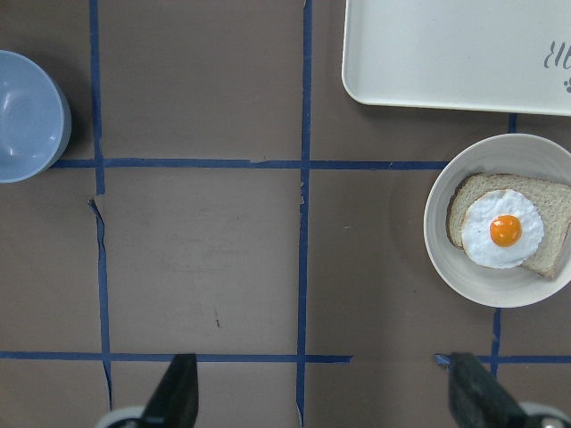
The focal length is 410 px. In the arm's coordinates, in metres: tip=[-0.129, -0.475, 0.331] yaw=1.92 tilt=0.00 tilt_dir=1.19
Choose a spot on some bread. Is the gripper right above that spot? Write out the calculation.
Bread: pixel (550, 196)
Where the gripper would land: (298, 232)
Offset right in the image ≈ 0.288 m
Offset up in the image ≈ 0.043 m
Image right, in the arm's axes = (cos(yaw), sin(yaw)) = (cos(1.92), sin(1.92)) = (-0.342, 0.940)
Image up, in the arm's axes = (-sin(yaw), cos(yaw)) = (-0.940, -0.342)
Move = offset right × image right + offset up × image up = 0.288 × (-0.342, 0.940) + 0.043 × (-0.940, -0.342) = (-0.139, 0.256) m
Target = tip + move = (-0.129, -0.475) + (-0.139, 0.256) = (-0.268, -0.219) m
Distance to move = √((-0.139)² + 0.256²) = 0.291 m
Lined up (within 0.02 m)? 0.291 ≥ 0.02, so no
